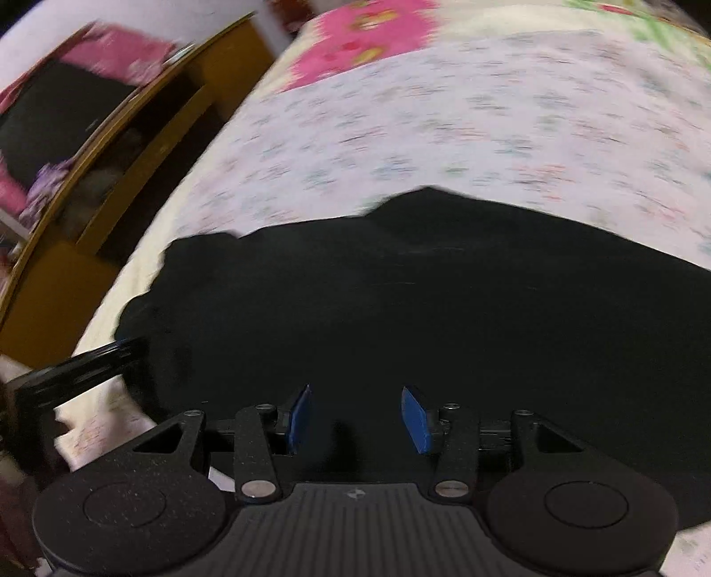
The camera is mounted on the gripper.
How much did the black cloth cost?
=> The photo can't show what the black cloth cost, so I can't tell.
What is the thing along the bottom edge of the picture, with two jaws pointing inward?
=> A black robotic gripper
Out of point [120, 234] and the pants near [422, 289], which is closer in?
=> The pants near [422, 289] is closer to the camera.
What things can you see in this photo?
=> There is a black gripper with blue pads, a large black cloth, a floral sheet, a bright pink patterned fabric, and a brown wooden piece of furniture on the left.
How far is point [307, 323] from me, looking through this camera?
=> 0.221 meters from the camera.
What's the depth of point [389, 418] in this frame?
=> Roughly 0.174 meters from the viewpoint.
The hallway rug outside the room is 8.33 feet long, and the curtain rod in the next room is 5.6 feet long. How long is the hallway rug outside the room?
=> The hallway rug is 8.33 feet long.
